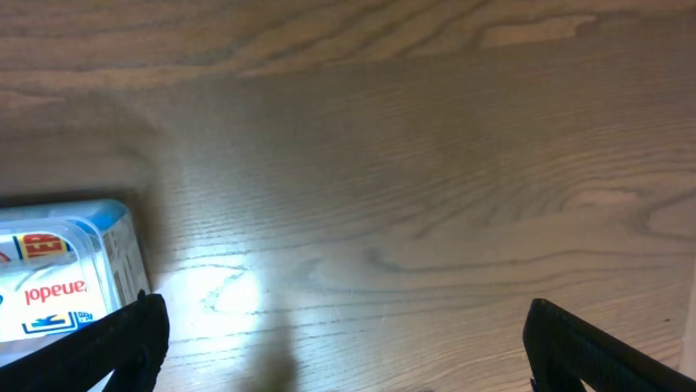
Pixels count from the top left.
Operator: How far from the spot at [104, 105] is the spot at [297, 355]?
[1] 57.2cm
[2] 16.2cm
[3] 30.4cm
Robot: 3
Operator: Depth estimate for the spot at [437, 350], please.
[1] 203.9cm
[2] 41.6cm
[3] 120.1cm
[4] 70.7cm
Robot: 2
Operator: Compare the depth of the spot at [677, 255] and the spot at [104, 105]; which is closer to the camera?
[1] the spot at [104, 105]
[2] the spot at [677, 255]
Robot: 1
